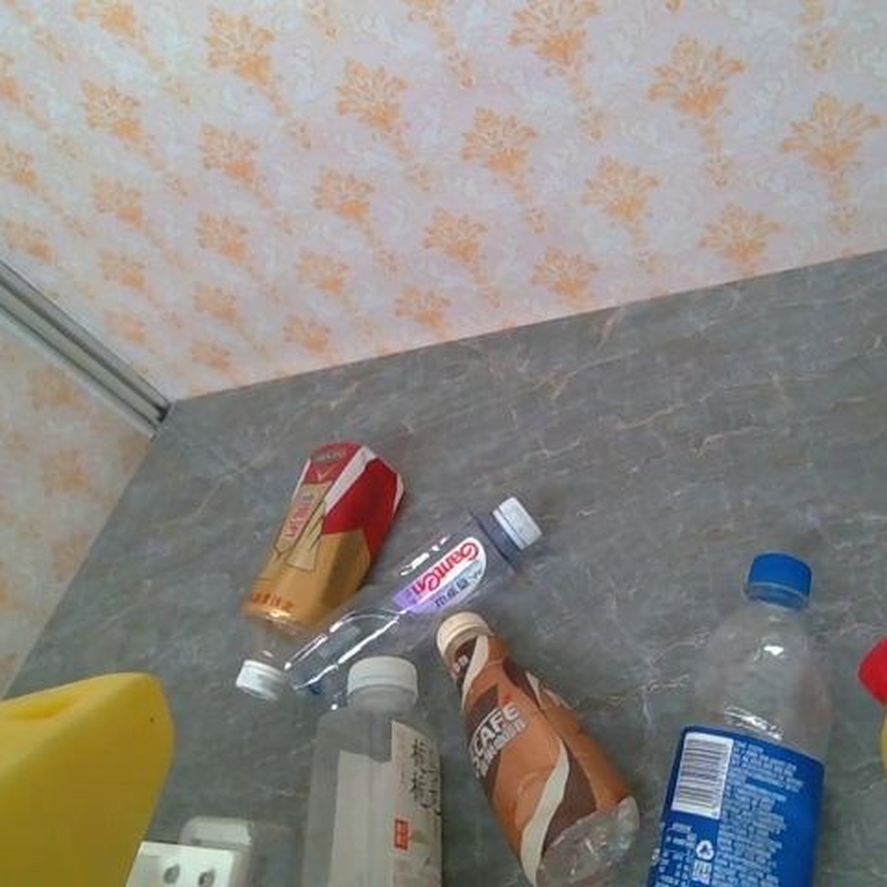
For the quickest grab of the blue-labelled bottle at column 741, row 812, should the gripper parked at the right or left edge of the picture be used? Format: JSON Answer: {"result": "right"}
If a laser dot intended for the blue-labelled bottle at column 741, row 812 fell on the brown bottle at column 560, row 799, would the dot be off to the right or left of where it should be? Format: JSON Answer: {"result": "left"}
